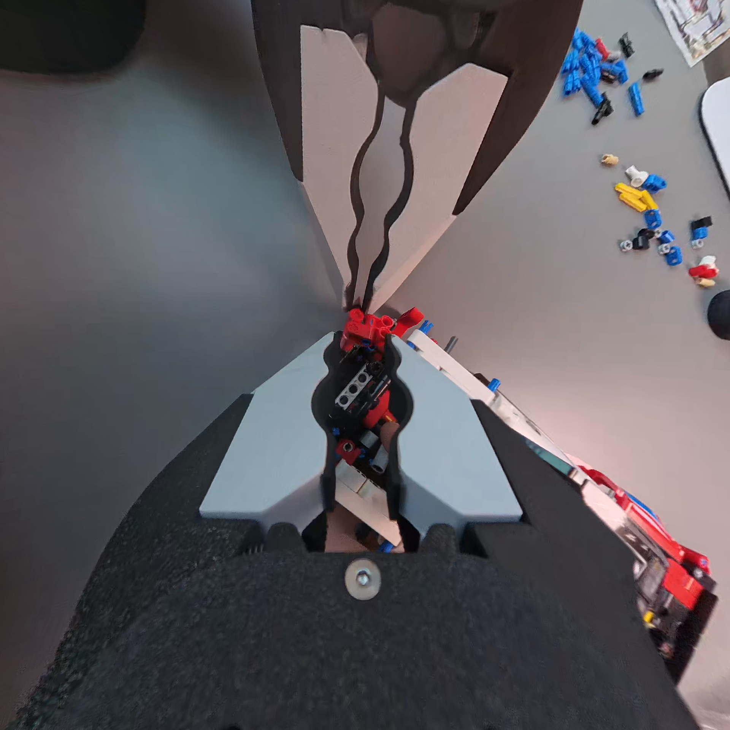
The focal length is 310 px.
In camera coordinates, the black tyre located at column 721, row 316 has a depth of 0.25 m.
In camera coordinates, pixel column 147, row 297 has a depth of 0.17 m.
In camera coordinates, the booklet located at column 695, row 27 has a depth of 0.26 m.
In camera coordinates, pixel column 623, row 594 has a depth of 0.05 m.
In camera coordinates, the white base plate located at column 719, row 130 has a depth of 0.26 m.
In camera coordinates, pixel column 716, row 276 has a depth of 0.26 m.
